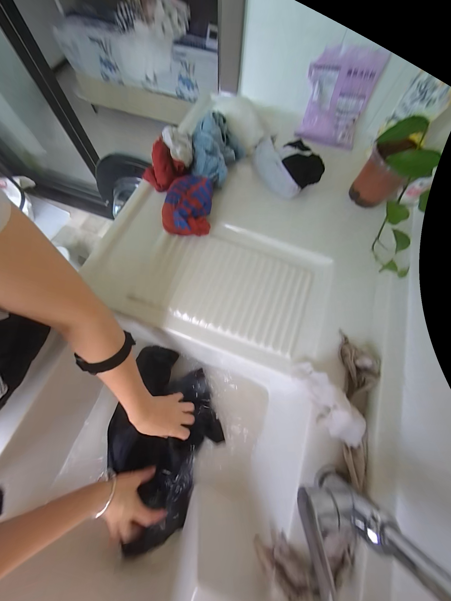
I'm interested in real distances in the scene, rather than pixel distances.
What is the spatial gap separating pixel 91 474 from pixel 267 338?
1.438 ft

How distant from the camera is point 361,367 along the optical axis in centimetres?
34.8

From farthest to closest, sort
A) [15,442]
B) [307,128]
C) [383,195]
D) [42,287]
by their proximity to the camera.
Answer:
[307,128], [383,195], [15,442], [42,287]

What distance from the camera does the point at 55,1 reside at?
151.3 cm

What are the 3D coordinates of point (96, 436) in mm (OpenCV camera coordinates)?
(-277, 293, 442)

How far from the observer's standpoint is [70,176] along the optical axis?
69.49 inches

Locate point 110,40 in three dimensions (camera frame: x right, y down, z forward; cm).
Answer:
(-91.2, -207.1, 163.3)

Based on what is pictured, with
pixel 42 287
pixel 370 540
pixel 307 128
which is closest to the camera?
pixel 42 287

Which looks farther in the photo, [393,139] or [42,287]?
[393,139]

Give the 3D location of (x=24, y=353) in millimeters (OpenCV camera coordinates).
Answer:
(-305, 80, 311)

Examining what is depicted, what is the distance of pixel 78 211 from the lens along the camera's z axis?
5.411 feet

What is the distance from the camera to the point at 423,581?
0.574 feet

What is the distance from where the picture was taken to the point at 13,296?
0.552 ft

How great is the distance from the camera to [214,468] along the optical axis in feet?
1.43

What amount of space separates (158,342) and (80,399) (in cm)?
20.2

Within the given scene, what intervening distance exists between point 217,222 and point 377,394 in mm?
441

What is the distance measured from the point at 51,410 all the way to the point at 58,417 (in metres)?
0.02

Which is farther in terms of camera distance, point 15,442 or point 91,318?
point 15,442

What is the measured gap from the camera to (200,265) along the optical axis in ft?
1.41

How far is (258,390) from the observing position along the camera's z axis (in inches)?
18.32

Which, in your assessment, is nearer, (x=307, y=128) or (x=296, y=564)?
(x=296, y=564)

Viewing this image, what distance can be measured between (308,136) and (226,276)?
0.52m
